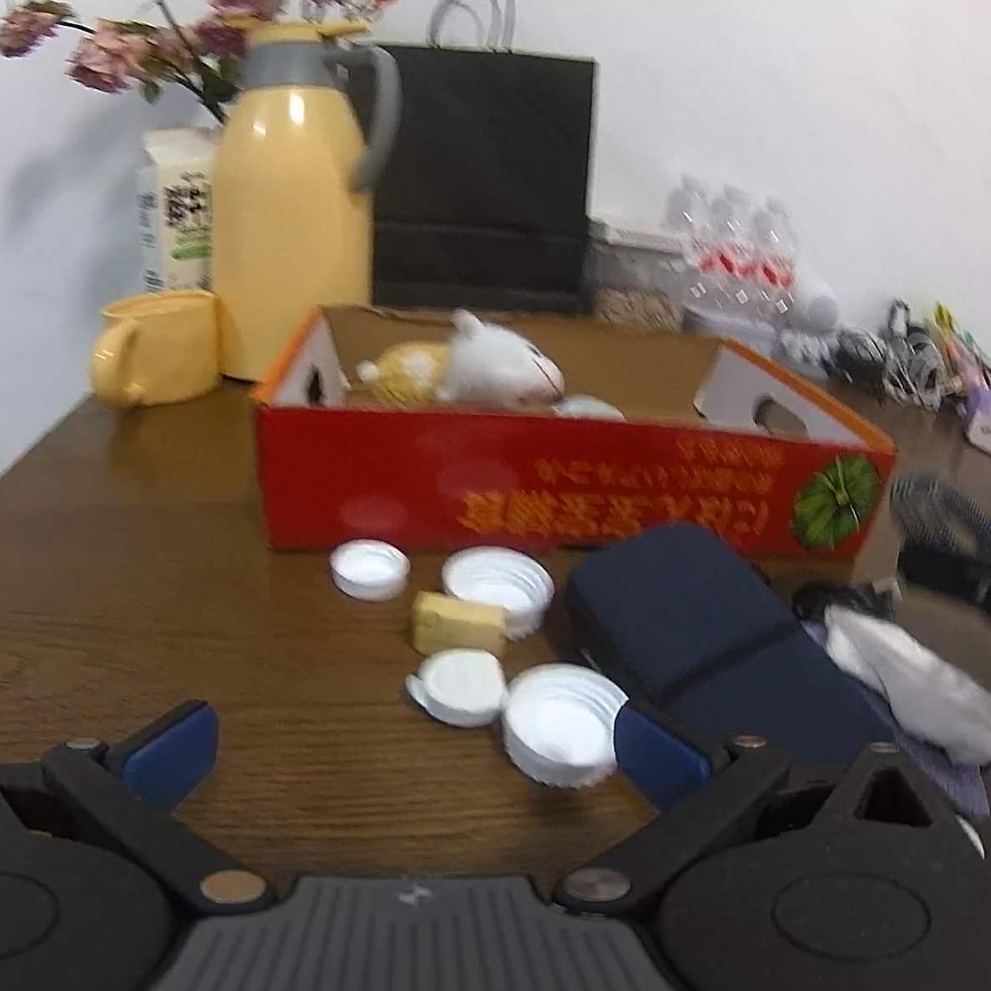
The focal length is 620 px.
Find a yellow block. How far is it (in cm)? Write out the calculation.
Pixel: (458, 621)
Opposite edges: (410, 623), (503, 623)
Apparent size = 503 - 410 = 93 px
Real size ~ 3.2 cm
Distance = focal length * real size / apparent size = 620 * 3.2 / 93 = 21.3 cm
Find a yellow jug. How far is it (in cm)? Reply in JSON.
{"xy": [297, 220], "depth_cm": 42.4}
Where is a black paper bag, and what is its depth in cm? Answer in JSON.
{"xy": [486, 177], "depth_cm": 53.6}
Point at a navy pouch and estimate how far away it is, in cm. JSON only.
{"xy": [698, 627], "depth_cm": 18.6}
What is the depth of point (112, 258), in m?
0.647
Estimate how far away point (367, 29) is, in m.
0.357
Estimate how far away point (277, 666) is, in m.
0.218
